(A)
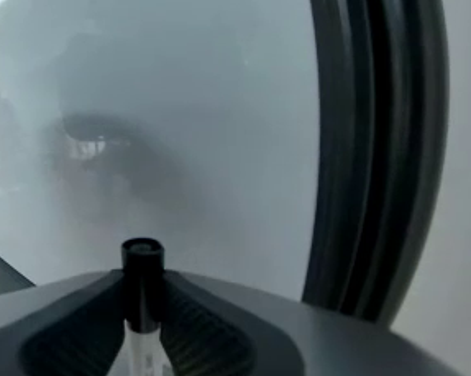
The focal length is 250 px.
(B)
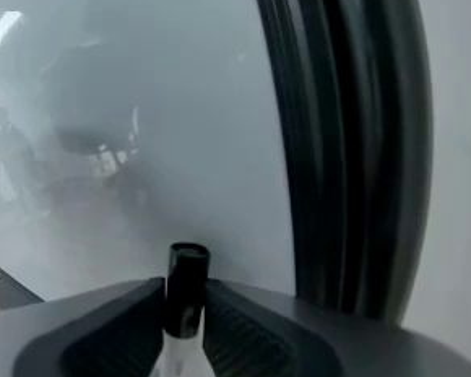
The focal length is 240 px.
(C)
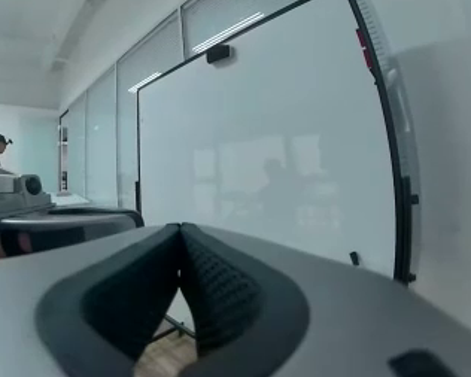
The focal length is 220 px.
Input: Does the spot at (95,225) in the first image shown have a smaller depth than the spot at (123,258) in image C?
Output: No
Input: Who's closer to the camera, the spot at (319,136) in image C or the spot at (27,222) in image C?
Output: The spot at (27,222) in image C
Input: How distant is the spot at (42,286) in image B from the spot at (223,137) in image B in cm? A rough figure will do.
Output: Approximately 32 centimeters
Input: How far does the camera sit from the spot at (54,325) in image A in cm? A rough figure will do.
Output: Approximately 5 centimeters
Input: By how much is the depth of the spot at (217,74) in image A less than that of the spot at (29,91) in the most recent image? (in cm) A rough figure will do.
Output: 330 centimeters
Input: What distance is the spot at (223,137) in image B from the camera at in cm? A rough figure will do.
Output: Approximately 9 centimeters
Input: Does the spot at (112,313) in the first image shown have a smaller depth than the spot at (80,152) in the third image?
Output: Yes
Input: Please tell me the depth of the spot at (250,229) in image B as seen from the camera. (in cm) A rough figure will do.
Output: Approximately 11 centimeters
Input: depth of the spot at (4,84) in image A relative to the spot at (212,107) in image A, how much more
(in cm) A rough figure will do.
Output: Approximately 4 centimeters
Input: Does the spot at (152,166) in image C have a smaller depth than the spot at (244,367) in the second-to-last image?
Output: No
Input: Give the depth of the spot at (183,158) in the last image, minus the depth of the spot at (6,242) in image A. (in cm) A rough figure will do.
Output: 80 centimeters
